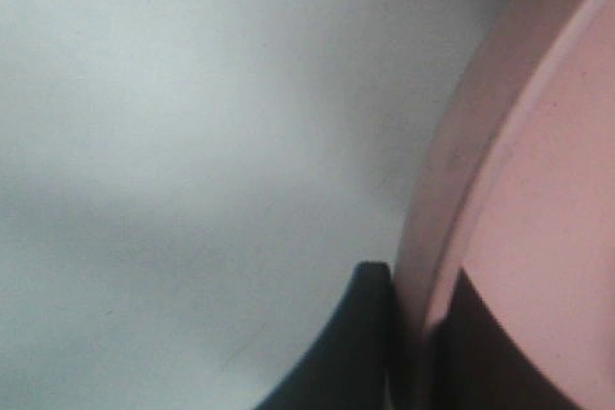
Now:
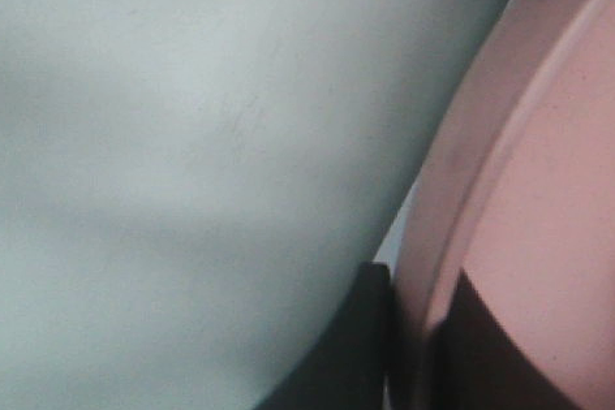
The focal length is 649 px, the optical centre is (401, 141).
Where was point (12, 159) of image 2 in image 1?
[372, 69]
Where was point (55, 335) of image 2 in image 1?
[358, 205]
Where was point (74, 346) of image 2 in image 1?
[365, 217]
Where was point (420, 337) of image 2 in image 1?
on the gripper
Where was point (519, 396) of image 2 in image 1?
on the gripper
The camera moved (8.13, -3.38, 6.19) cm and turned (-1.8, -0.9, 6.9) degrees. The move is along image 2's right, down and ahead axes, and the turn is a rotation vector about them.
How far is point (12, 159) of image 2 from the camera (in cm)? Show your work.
In image 1: (372, 69)
Lens distortion: small
Corrected for the turn = (372, 69) rotated by (1.8, 0.9, -6.9) degrees = (372, 52)
Shift in x = 372 - 12 = 360 px
Pixels from centre = 372 - 401 = -29 px
Depth = (focal length * move right - pixels from centre * move ahead) / shift = (649 * 8.13 - (-29) * 6.19) / 360 = (5276.37 - (-179.51)) / 360 = 5455.88 / 360 = 15.2 cm
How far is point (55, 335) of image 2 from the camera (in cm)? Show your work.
In image 1: (358, 205)
Lens distortion: small
Corrected for the turn = (358, 205) rotated by (1.8, 0.9, -6.9) degrees = (375, 189)
Shift in x = 375 - 55 = 320 px
Pixels from centre = 375 - 401 = -26 px
Depth = (focal length * move right - pixels from centre * move ahead) / shift = (649 * 8.13 - (-26) * 6.19) / 320 = (5276.37 - (-160.94)) / 320 = 5437.31 / 320 = 17.0 cm
